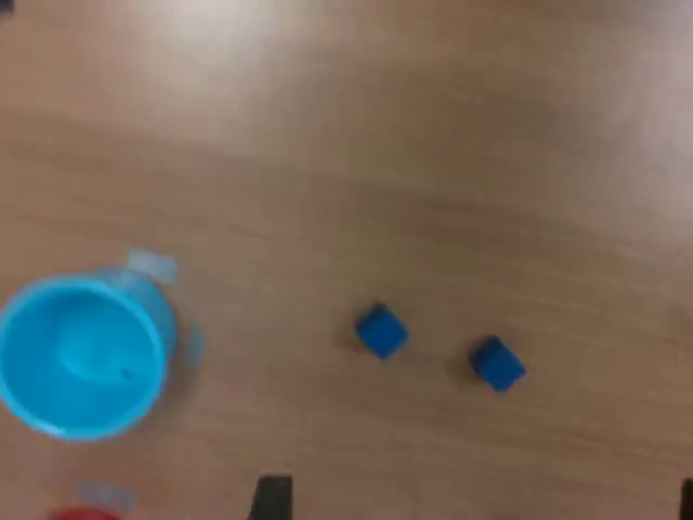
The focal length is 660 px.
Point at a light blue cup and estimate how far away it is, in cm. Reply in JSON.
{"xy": [88, 340], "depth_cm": 45.3}
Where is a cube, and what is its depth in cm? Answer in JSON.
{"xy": [494, 362], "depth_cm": 44.9}
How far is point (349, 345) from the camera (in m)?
0.470
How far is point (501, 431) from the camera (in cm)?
48.8
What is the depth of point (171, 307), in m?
0.458
